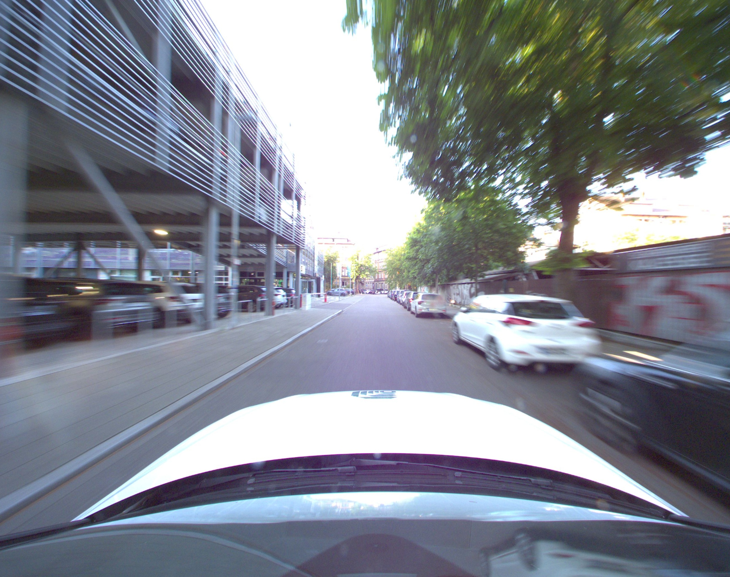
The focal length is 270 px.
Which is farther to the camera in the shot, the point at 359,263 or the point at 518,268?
the point at 359,263

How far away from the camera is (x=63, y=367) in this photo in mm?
4498

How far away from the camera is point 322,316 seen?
46.6ft

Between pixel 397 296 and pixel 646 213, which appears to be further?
pixel 646 213

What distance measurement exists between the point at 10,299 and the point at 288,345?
15.8 ft

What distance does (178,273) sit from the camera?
34.9 metres

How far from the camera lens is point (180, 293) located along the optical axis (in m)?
9.52

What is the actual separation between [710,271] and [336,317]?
13.3m

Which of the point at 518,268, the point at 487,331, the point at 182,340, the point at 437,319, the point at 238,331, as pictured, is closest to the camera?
the point at 487,331

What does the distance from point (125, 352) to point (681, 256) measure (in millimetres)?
12048

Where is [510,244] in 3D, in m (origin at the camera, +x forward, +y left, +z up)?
(16.07, -8.26, 2.48)

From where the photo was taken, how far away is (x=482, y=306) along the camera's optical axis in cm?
636

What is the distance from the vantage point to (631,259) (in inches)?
287

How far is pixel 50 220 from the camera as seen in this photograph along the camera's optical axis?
14771 millimetres

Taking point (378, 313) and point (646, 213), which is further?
point (646, 213)

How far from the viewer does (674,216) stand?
50.8 metres

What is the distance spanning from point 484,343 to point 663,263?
4.91m

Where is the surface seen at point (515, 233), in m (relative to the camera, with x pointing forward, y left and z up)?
(14.89, -7.95, 2.84)

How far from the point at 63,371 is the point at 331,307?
17.6m

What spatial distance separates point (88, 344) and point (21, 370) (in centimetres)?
217

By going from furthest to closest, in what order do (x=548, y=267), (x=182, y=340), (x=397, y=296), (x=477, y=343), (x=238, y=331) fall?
(x=397, y=296) > (x=548, y=267) > (x=238, y=331) > (x=182, y=340) > (x=477, y=343)

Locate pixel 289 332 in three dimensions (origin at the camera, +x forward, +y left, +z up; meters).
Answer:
(9.06, 2.69, -1.48)

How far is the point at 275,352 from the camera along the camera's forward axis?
6667mm
